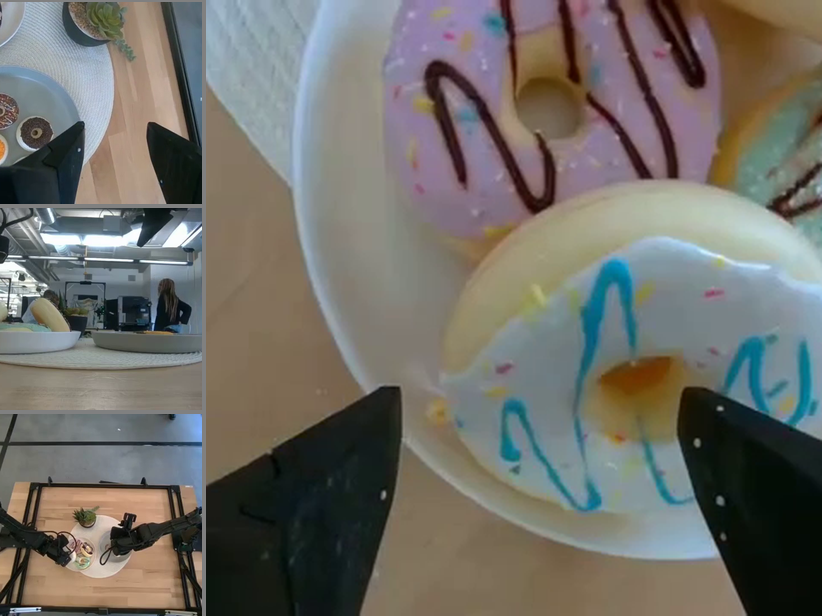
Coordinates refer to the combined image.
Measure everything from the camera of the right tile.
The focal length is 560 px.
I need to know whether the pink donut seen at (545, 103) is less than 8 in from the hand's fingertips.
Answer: Yes.
